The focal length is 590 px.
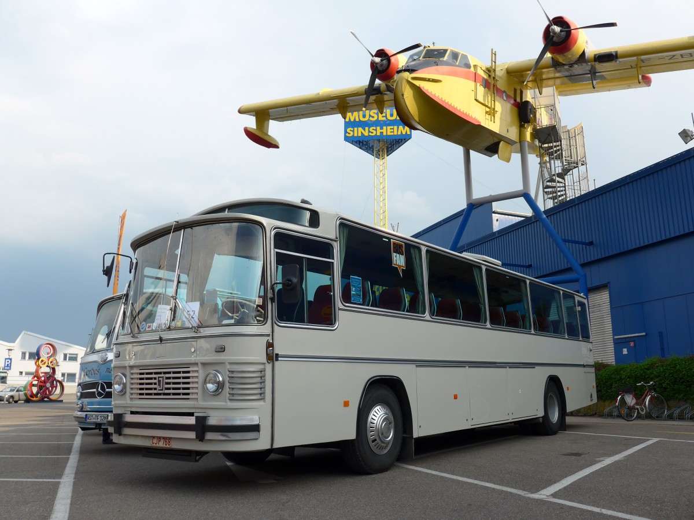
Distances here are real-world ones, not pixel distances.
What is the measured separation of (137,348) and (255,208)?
199 centimetres

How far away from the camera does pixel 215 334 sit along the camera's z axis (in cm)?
570

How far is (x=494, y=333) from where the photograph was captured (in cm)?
980

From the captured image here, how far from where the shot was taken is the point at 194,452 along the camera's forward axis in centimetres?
572

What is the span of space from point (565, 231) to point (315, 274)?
17244 millimetres

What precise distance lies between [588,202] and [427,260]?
14214mm

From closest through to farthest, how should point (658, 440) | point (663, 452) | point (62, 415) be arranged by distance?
point (663, 452) → point (658, 440) → point (62, 415)

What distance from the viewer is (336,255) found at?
6.78 metres

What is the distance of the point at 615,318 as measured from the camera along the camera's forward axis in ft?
63.4

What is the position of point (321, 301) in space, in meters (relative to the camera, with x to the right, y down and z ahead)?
(-0.27, 0.46, 6.45)

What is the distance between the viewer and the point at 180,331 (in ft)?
19.7

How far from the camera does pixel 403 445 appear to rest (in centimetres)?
761

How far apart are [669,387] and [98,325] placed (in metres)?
13.7

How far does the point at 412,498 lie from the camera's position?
5.50 metres

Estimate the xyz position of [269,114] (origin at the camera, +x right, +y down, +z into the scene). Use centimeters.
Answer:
(-302, -568, 2320)

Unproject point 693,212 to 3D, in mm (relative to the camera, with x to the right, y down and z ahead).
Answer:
(9753, -1328, 16734)

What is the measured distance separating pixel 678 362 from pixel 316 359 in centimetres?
1281

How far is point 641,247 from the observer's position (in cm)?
1845

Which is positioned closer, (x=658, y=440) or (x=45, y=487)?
(x=45, y=487)

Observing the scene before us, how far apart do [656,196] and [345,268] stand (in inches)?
574

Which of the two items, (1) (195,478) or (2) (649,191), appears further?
(2) (649,191)

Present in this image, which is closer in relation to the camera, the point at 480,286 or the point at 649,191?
the point at 480,286

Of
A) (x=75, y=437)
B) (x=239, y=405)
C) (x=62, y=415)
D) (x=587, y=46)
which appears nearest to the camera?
(x=239, y=405)
